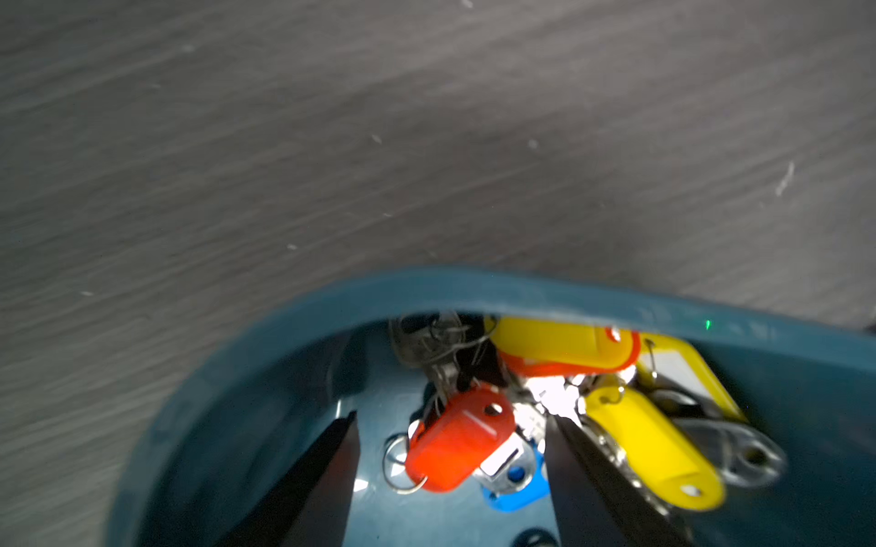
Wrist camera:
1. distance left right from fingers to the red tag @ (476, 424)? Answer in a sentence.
Compared with the fingertips, the red tag @ (476, 424) sits off to the side by 0.010 m to the right.
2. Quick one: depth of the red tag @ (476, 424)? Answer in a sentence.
Relative to the camera, the red tag @ (476, 424) sits at a depth of 0.097 m.
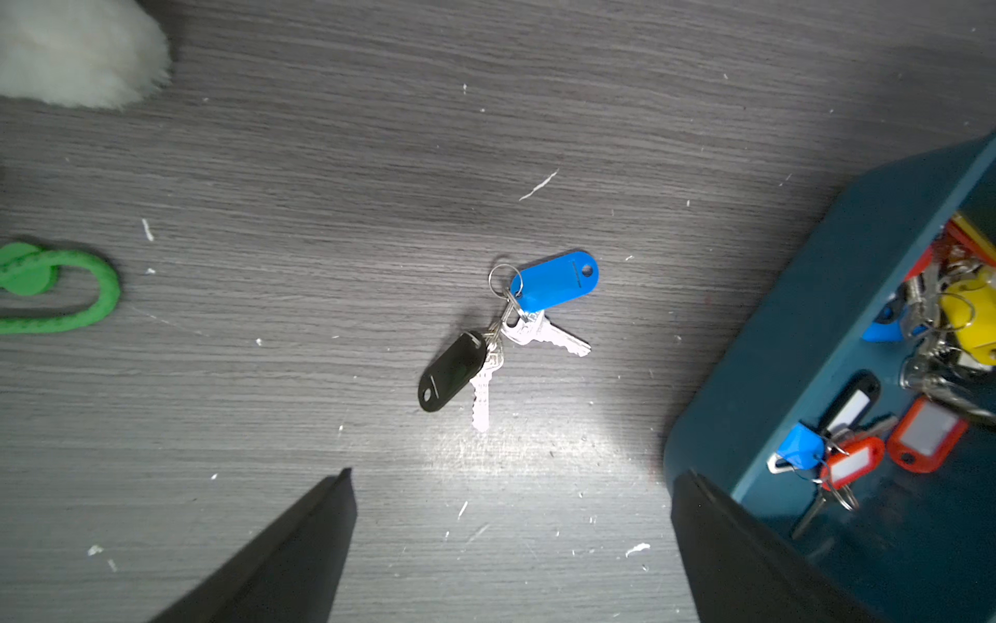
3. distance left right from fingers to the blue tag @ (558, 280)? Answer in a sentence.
Compared with the fingertips, the blue tag @ (558, 280) sits off to the side by 0.028 m to the right.
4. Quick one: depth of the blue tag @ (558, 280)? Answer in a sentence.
Relative to the camera, the blue tag @ (558, 280) sits at a depth of 0.184 m.
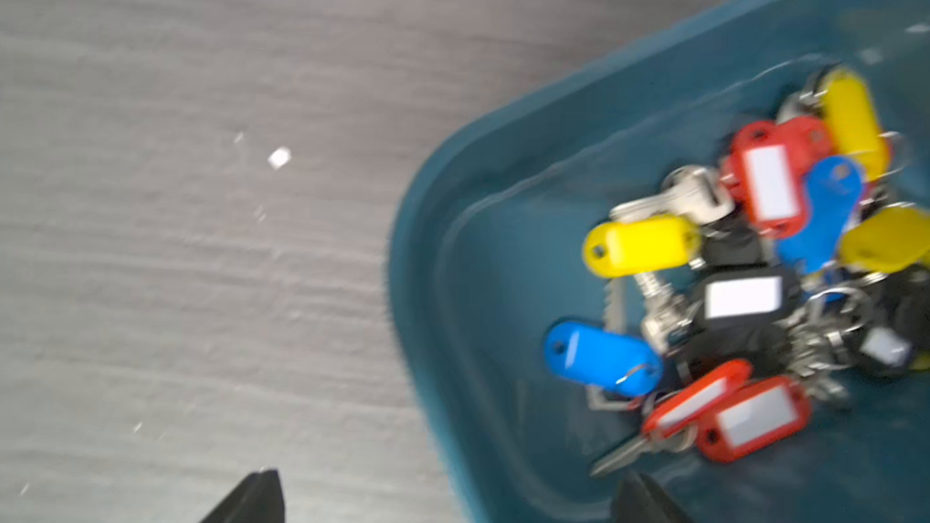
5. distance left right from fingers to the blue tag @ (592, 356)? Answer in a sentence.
Compared with the fingertips, the blue tag @ (592, 356) sits off to the side by 0.055 m to the right.
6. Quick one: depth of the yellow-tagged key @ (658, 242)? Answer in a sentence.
Relative to the camera, the yellow-tagged key @ (658, 242) sits at a depth of 0.198 m.
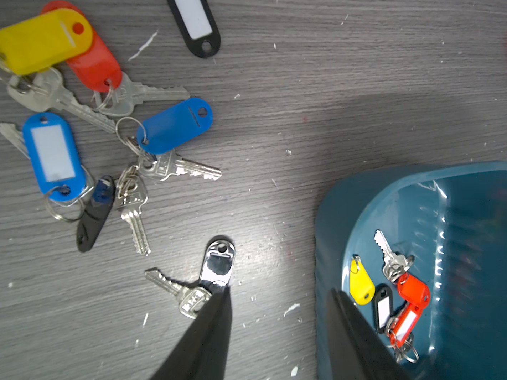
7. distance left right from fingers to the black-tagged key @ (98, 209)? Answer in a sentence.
Compared with the fingertips, the black-tagged key @ (98, 209) sits off to the side by 0.102 m to the left.
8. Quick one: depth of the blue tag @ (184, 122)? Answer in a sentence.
Relative to the camera, the blue tag @ (184, 122) sits at a depth of 0.155 m.
